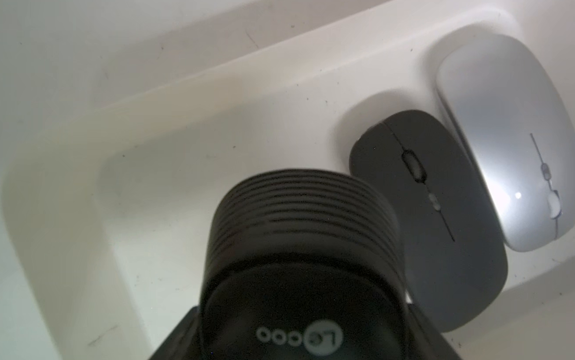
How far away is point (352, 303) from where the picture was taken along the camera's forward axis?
78 mm

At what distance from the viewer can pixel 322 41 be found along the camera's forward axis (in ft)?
0.51

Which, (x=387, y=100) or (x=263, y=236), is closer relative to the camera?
(x=263, y=236)

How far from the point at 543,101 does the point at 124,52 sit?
224 mm

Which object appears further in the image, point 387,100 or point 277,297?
point 387,100

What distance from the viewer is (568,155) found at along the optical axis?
14.8 cm

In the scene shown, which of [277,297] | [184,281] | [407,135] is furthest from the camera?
[184,281]

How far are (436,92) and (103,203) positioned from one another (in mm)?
187

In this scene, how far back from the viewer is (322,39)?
0.510ft

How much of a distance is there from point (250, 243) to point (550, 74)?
0.20 metres

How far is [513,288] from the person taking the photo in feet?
0.56

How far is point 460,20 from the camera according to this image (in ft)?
0.51

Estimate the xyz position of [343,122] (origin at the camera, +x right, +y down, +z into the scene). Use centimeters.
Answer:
(3.1, -3.0, 15.9)

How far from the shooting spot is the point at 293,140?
0.16 m

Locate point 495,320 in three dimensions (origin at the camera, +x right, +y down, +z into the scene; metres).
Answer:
(0.122, 0.076, 0.173)

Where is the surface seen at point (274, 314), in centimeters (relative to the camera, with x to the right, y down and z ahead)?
(-0.3, 3.2, 8.0)

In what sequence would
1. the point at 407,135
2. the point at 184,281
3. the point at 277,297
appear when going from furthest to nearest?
the point at 184,281 > the point at 407,135 > the point at 277,297

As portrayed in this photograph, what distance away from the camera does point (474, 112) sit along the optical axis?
0.15 metres

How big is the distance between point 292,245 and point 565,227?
167 millimetres

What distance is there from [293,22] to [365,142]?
0.240ft

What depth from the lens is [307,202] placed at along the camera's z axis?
0.288ft

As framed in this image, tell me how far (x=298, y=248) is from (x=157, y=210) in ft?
0.36

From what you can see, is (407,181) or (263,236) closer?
(263,236)
